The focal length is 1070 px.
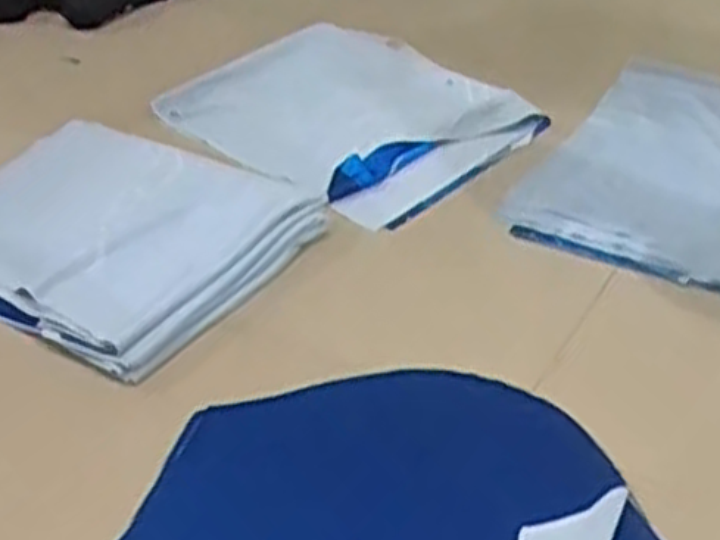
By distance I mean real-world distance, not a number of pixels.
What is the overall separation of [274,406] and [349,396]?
6.7 cm

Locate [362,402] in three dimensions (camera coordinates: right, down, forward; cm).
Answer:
(0.3, 11.6, 93.6)

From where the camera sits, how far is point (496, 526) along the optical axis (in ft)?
2.657

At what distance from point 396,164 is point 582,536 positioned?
22.97 inches

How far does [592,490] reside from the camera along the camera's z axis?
83.0 centimetres

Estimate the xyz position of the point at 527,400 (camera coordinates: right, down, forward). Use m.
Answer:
(0.145, 0.113, 0.916)

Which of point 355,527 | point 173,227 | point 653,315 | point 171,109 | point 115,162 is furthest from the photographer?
point 171,109

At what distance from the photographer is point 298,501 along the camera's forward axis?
33.78 inches

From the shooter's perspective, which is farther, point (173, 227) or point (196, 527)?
point (173, 227)

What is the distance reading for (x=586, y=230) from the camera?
1.146 m

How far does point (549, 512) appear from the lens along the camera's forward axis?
817 mm

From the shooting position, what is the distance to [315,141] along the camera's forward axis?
53.63 inches

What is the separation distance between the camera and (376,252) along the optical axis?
3.759 ft

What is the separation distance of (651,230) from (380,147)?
352 mm

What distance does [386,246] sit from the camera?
1.149m

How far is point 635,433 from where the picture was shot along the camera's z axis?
90.6 cm

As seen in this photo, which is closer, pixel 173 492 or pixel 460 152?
pixel 173 492

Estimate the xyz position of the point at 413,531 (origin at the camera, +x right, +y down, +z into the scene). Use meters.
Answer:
(0.041, 0.201, 0.821)

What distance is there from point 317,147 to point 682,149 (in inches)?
17.75

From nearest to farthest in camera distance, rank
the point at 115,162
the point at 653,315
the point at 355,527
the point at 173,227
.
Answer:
the point at 355,527 → the point at 653,315 → the point at 173,227 → the point at 115,162

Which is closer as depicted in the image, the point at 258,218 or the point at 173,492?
the point at 173,492

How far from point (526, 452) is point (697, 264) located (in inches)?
13.56

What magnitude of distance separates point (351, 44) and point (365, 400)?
0.769 meters
